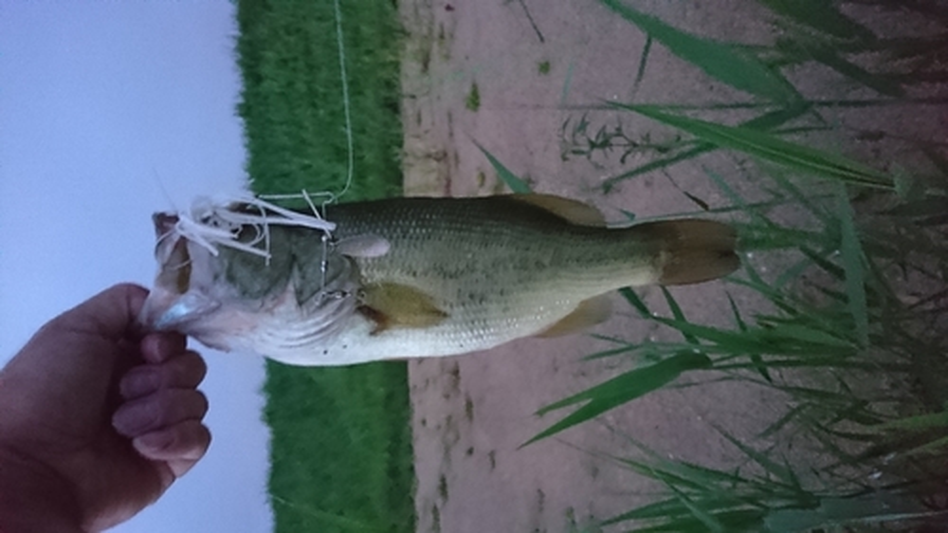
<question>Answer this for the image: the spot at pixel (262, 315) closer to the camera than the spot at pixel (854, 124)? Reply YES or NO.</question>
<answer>YES</answer>
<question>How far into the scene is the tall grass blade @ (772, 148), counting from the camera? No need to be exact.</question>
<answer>97 centimeters</answer>
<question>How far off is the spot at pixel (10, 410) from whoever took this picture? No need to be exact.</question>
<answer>111 centimeters</answer>
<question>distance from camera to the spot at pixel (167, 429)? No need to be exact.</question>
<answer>112 centimeters</answer>
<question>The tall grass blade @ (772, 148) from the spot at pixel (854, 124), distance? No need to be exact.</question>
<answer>42 centimeters</answer>
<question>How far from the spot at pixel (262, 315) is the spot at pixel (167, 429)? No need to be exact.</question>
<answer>15 centimeters</answer>
